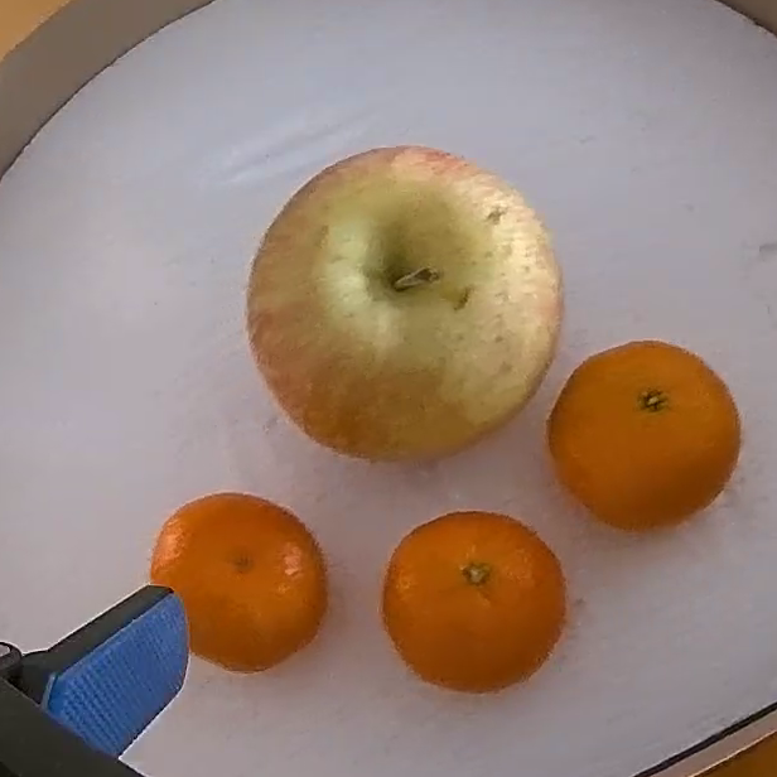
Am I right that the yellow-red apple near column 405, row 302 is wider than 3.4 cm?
yep
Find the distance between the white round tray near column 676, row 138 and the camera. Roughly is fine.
30 cm
